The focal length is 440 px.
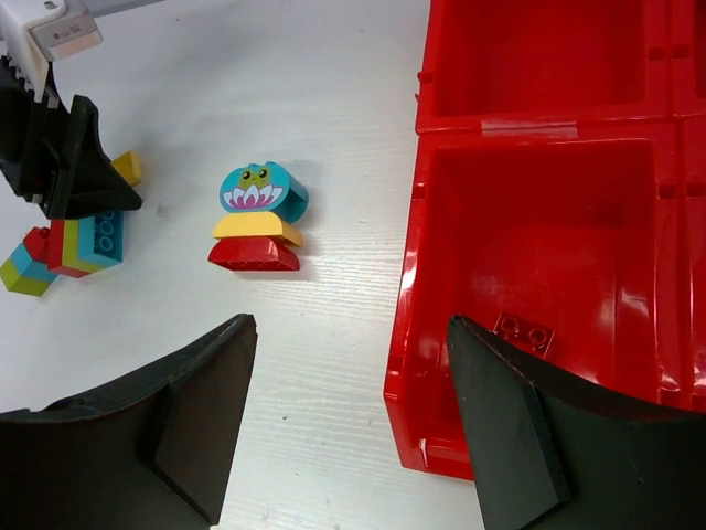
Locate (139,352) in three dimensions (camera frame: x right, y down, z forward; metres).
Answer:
(-0.178, 0.076, 0.367)

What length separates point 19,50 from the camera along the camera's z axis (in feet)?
0.963

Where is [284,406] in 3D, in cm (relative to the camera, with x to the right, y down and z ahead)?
(-4.6, 10.1, 30.7)

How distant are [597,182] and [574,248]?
1.91 inches

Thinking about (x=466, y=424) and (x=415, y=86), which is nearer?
(x=466, y=424)

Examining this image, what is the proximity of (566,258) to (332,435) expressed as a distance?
187mm

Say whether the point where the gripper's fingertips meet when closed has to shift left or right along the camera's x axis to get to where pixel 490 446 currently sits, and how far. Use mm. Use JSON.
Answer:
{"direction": "right", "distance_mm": 33}

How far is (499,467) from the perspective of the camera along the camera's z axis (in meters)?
0.096

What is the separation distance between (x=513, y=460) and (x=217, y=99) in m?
0.415

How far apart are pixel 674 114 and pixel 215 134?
348 mm

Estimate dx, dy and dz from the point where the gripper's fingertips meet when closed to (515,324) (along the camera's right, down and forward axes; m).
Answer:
(0.095, 0.014, 0.098)

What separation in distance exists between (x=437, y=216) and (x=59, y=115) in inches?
11.58

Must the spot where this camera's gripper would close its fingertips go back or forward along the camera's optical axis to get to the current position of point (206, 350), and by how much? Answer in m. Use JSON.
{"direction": "back", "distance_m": 0.041}

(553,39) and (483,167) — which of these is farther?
(553,39)

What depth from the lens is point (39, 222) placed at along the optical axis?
0.467m

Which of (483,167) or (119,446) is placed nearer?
(119,446)

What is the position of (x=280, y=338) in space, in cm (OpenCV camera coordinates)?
(-5.1, 5.6, 32.2)

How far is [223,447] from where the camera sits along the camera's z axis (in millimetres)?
115

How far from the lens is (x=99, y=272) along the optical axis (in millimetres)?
412

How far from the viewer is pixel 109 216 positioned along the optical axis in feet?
1.323

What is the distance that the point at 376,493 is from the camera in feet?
0.881

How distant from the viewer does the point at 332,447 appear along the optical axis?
286 millimetres

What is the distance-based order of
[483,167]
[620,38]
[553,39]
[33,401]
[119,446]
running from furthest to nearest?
[33,401] → [553,39] → [620,38] → [483,167] → [119,446]

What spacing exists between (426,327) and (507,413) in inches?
5.51

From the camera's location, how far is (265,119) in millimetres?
387

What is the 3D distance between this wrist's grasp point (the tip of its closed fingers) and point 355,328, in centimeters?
15.6

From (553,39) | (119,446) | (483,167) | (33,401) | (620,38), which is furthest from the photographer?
(33,401)
